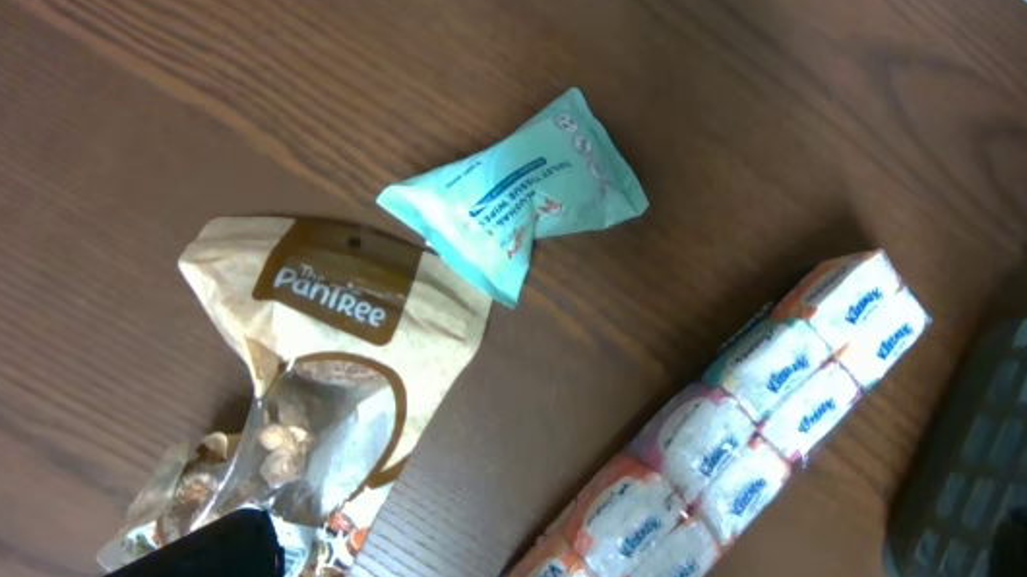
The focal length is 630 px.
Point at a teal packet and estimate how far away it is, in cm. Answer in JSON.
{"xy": [549, 186], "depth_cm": 32.6}
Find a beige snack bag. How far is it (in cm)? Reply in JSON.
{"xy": [347, 314], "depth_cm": 31.1}
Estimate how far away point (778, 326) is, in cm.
32.1
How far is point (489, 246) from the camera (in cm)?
32.2
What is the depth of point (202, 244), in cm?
31.4
